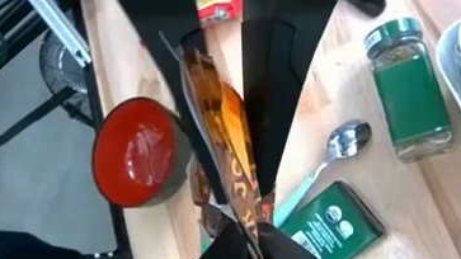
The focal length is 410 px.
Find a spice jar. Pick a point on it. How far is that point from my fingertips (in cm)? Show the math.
Where the fingertips would meet: pixel (257, 245), depth ≈ 10.9 cm
Spice jar: pixel (408, 100), depth ≈ 30.9 cm
Forward = object depth − fingertip depth = 30.9 − 10.9 = 20.0 cm
Right of the fingertips ≈ 13.3 cm
Down from the fingertips ≈ -7.4 cm
Distance = √(forward² + right² + down²) = √(20.0² + 13.3² + (-7.4)²) = 25.1 cm
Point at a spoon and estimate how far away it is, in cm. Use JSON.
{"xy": [347, 140], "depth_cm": 36.2}
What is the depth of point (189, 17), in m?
0.096
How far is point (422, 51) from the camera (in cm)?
31.1
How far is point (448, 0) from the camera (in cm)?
34.3
